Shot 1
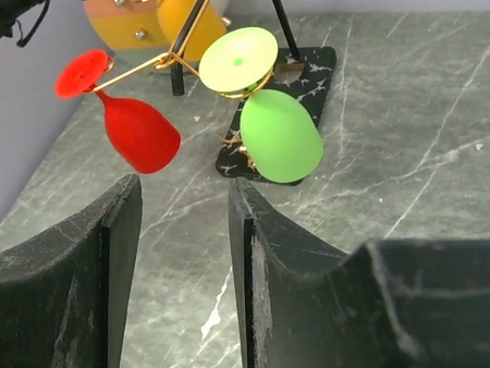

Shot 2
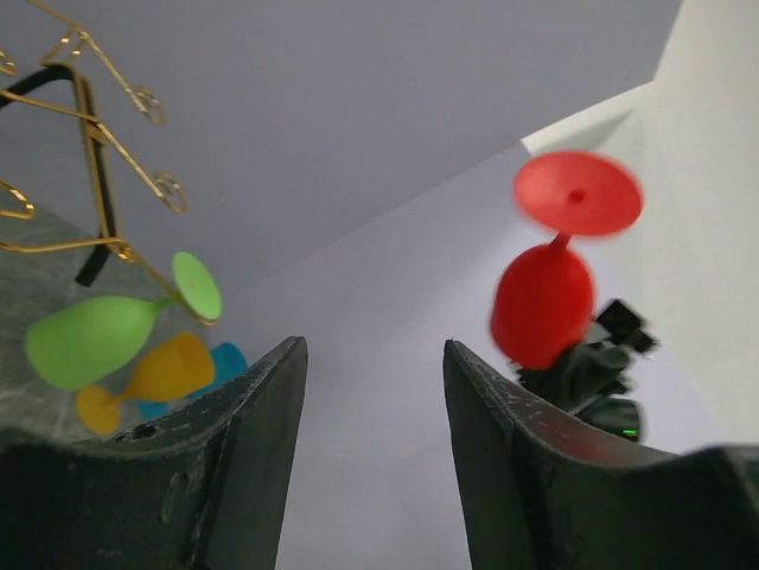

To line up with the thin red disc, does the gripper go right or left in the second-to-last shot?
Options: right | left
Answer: left
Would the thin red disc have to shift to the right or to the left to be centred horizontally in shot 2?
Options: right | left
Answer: left
